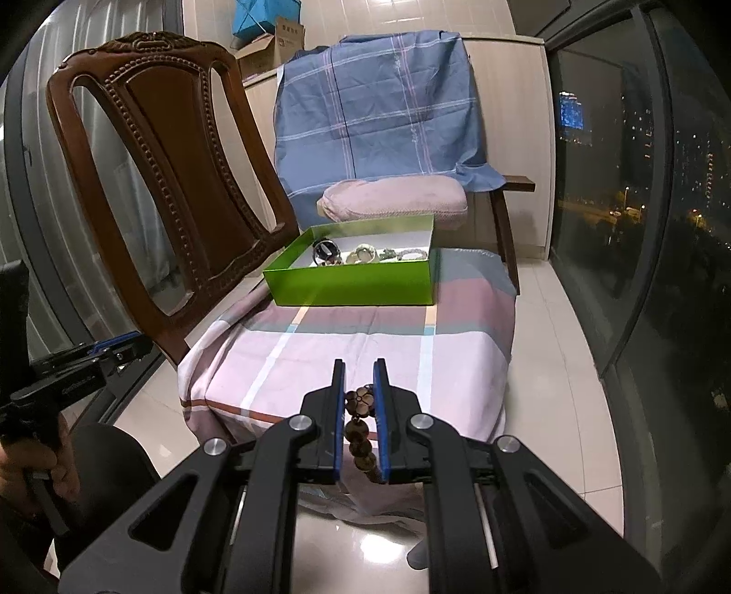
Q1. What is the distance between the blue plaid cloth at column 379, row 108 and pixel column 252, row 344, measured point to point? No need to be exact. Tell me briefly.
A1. About 1108 millimeters.

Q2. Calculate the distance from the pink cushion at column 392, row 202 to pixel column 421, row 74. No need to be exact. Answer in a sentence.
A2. The distance is about 772 millimeters.

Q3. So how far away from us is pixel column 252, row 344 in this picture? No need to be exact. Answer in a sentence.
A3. I'd say 406 millimeters.

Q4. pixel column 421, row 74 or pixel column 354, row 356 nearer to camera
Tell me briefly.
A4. pixel column 354, row 356

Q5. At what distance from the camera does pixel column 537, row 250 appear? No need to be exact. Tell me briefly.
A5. Somewhere near 1213 millimeters.

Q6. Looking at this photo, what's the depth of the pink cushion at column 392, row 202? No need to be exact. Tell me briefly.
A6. 632 millimeters, roughly.

